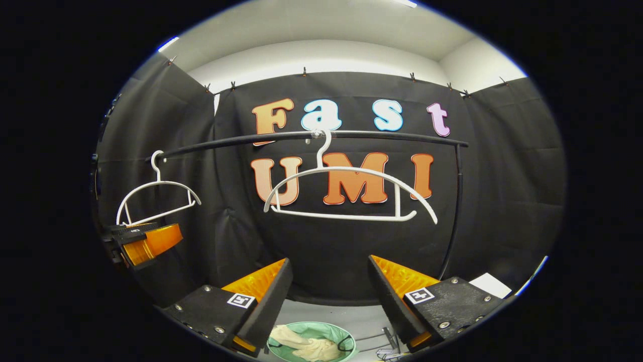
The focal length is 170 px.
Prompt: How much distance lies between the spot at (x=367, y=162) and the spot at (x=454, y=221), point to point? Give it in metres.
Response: 0.617 metres.

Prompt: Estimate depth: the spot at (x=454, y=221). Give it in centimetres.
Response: 37.4 centimetres.

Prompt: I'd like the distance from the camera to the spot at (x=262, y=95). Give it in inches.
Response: 37.1 inches.

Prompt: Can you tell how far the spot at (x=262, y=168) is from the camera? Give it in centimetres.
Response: 96.9 centimetres.

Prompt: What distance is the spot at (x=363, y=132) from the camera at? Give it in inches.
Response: 12.7 inches.

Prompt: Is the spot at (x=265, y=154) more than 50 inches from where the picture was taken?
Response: No.

